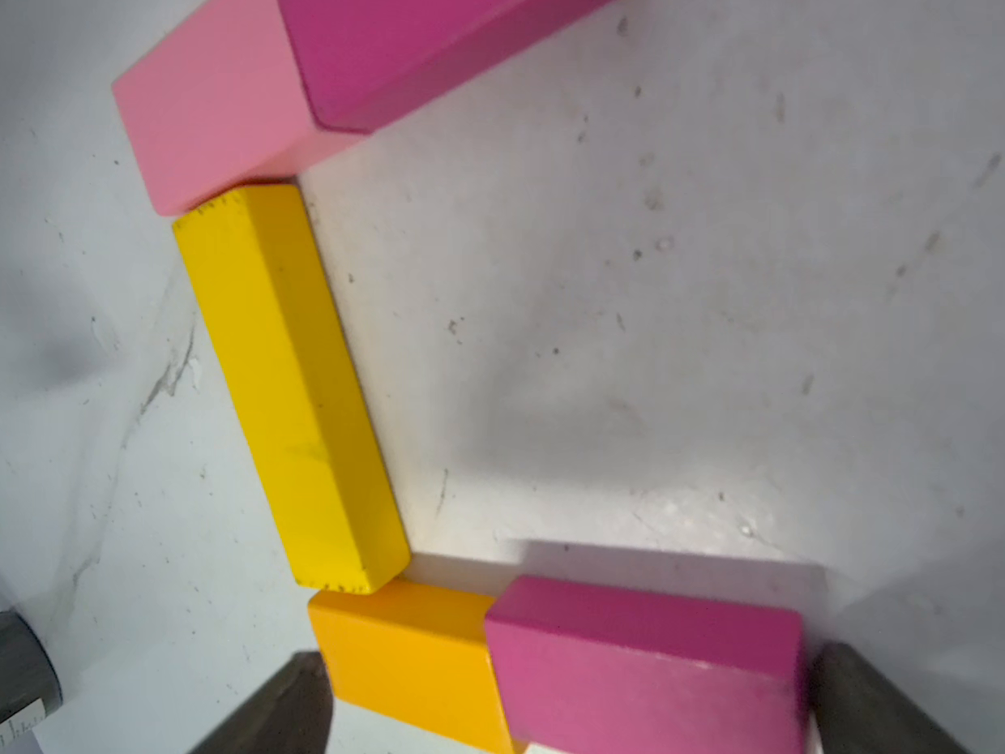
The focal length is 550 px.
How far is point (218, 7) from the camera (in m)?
0.102
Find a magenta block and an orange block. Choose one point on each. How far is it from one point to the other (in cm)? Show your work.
Magenta block: pixel (648, 692), depth ≈ 9.8 cm
Orange block: pixel (413, 670), depth ≈ 12.8 cm
Gap across the image ≈ 5.2 cm
Depth gap = 12.8 − 9.8 = 3.0 cm
Straight-line distance = √(gap across the image² + depth gap²) = √(5.2² + 3.0²) = 6.0 cm
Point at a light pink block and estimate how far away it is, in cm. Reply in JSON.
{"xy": [211, 92], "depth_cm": 10.8}
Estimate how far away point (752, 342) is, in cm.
8.8
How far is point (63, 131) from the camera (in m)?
0.166
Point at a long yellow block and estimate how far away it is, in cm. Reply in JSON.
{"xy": [292, 388], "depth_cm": 12.3}
